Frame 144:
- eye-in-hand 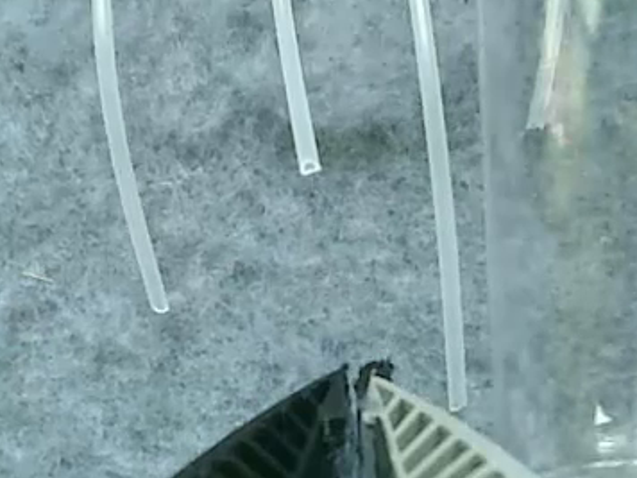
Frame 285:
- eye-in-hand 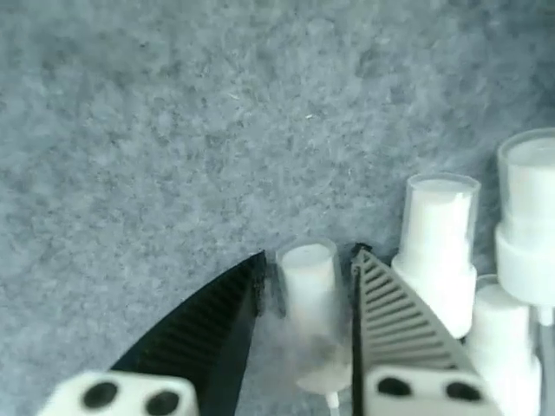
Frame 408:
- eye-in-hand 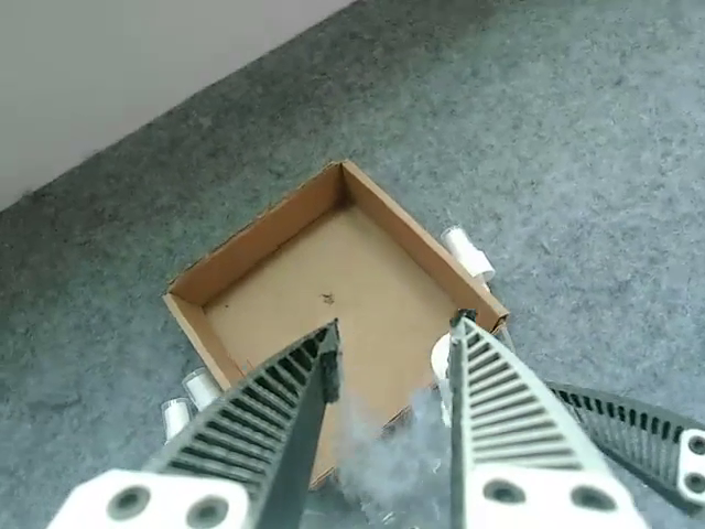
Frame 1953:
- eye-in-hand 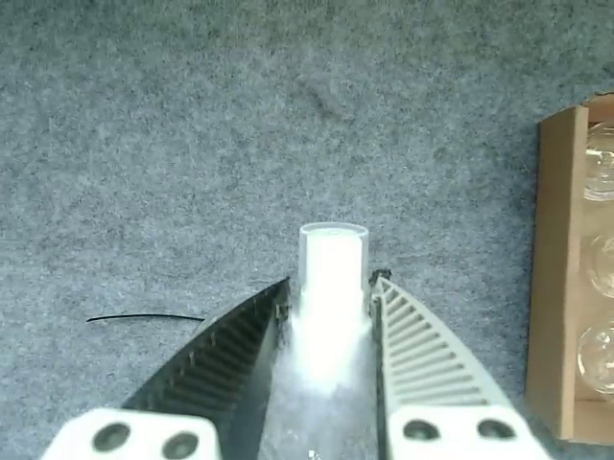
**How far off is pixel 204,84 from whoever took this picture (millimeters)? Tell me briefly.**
Pixel 204,84 sits 236 mm from the camera.

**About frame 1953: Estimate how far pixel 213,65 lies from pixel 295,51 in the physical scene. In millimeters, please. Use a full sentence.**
A straight line from pixel 295,51 to pixel 213,65 would be 45 mm long.

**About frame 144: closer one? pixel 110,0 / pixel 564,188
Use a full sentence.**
In the depth comparison of pixel 110,0 and pixel 564,188, the closer one is pixel 564,188.

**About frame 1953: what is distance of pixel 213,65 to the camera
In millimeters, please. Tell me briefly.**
The camera depth at pixel 213,65 is 234 mm.

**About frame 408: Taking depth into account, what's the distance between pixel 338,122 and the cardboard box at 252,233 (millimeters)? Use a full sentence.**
As the crow flies, pixel 338,122 to the cardboard box at 252,233 is 130 mm.

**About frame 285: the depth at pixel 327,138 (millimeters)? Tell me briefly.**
The camera depth at pixel 327,138 is 105 mm.

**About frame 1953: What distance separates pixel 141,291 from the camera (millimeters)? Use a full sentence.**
From where the picture was taken, pixel 141,291 is about 251 mm away.

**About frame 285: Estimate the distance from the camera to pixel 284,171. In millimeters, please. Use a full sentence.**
Seen from the camera, pixel 284,171 lies at a depth of 109 mm.

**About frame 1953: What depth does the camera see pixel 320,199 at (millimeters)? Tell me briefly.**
The distance from the camera to pixel 320,199 is 235 mm.

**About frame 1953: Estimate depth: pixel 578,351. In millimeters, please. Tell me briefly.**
The camera is separated from pixel 578,351 by 228 mm.

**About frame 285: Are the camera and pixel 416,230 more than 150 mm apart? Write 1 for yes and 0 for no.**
0

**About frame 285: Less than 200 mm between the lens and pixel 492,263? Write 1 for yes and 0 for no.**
1

